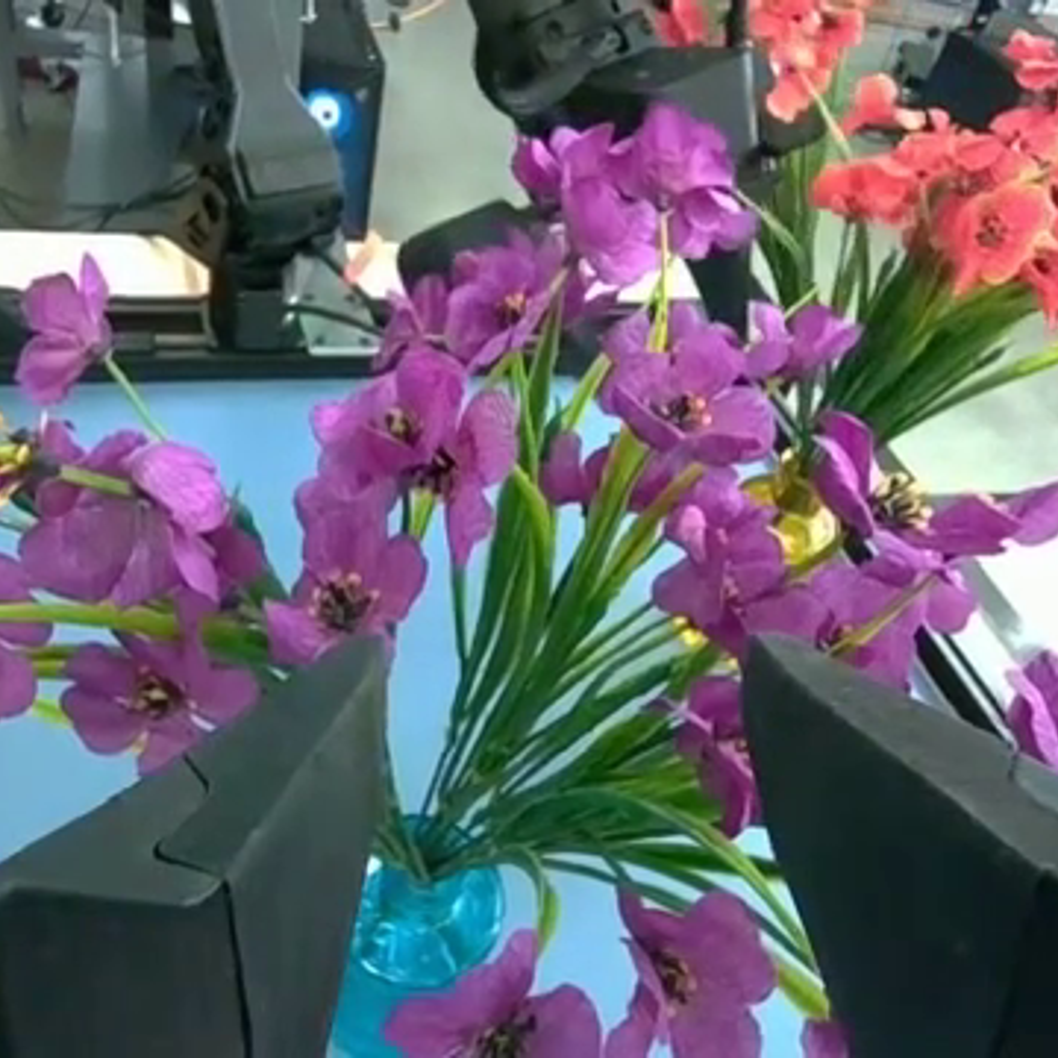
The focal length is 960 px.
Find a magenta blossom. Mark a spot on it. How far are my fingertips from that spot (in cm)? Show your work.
Where the fingertips would meet: at (590, 682), depth ~ 10.9 cm
Magenta blossom: at (709, 974), depth ~ 15.9 cm
Forward = object depth - fingertip depth = 15.9 - 10.9 = 5.0 cm
Right of the fingertips ~ 2.5 cm
Down from the fingertips ~ 5.8 cm
Straight-line distance = sqrt(forward**2 + right**2 + down**2) = sqrt(5.0**2 + 2.5**2 + 5.8**2) = 8.1 cm
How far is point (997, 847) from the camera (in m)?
0.062
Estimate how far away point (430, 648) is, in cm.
51.6
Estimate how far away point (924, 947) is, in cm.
7.1
